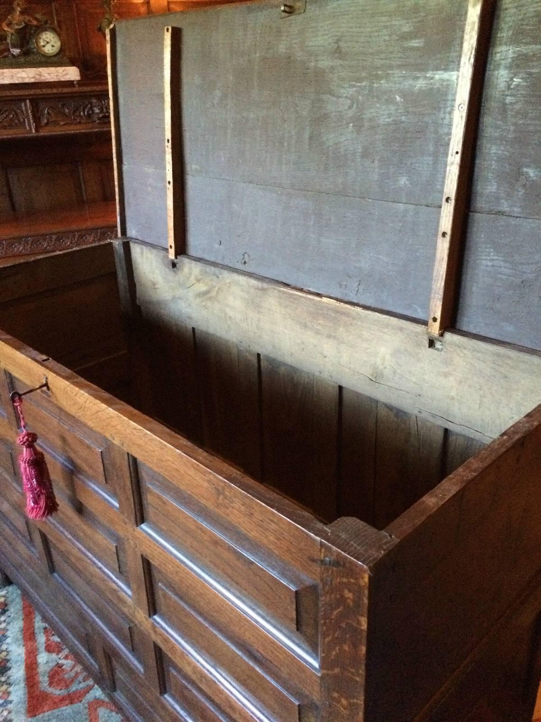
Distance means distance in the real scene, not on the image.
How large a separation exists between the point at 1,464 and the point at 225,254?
71 centimetres

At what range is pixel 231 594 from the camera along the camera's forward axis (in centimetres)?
79

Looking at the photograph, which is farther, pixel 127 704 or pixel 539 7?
pixel 127 704

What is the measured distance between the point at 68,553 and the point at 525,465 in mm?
895

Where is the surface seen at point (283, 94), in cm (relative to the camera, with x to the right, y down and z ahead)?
(3, -53, 121)

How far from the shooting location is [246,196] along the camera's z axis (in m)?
1.37

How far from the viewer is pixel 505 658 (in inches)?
37.6

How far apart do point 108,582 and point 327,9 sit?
1.10 meters

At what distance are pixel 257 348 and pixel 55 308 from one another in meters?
0.58

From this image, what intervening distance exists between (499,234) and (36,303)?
118 centimetres

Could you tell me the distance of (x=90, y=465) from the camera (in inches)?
39.6

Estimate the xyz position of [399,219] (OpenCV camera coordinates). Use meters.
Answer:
(0.23, -0.26, 1.09)

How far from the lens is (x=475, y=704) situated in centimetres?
91

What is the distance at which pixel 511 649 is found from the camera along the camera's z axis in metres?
0.97

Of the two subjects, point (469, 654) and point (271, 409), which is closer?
point (469, 654)

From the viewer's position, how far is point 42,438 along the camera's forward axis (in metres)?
1.15

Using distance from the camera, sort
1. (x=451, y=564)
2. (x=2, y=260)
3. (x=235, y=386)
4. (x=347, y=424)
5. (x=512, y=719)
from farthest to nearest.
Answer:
(x=2, y=260)
(x=235, y=386)
(x=347, y=424)
(x=512, y=719)
(x=451, y=564)

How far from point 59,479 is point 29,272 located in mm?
671

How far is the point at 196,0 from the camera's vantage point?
4.00 m

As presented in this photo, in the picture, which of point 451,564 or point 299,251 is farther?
point 299,251

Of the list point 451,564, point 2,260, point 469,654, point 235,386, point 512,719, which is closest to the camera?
point 451,564

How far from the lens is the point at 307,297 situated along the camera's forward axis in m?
1.30

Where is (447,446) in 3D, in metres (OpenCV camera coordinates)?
(0.35, 0.17, 1.19)
